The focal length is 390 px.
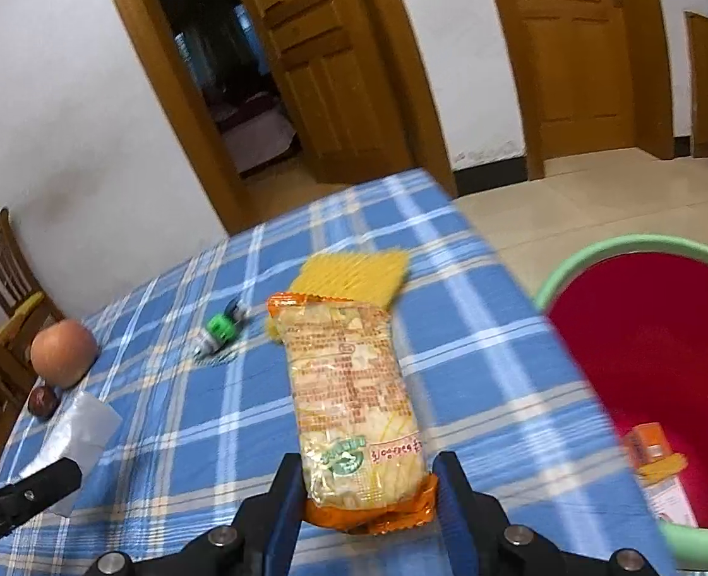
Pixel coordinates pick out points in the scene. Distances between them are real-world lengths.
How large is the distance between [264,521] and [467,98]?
63.72 inches

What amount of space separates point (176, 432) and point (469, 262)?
218 mm

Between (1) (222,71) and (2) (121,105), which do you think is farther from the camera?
(1) (222,71)

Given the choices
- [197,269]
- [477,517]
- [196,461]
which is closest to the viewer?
[477,517]

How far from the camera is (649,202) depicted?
1223 millimetres

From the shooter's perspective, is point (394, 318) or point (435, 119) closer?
point (394, 318)

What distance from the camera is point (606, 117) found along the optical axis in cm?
160.8

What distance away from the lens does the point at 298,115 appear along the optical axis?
82.21 inches

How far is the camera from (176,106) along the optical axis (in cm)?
128.0

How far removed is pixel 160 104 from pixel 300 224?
1303 mm

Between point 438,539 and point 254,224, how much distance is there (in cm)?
172.2

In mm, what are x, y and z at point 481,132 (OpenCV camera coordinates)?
(513, -668, 1471)

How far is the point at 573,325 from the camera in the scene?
266mm

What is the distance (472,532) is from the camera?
7.0cm

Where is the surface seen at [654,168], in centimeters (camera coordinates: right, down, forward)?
(146.0, -69.0, 144.7)

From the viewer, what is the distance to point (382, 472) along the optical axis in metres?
0.103

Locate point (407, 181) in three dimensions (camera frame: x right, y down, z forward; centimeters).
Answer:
(5.4, -11.2, 39.2)

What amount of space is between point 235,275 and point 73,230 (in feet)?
5.369

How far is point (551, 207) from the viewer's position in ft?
4.456

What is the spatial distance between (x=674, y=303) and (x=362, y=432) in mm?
300

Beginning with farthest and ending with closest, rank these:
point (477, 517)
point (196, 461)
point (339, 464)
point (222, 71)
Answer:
point (222, 71), point (196, 461), point (339, 464), point (477, 517)

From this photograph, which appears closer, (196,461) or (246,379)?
(196,461)

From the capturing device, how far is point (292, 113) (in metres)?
2.117
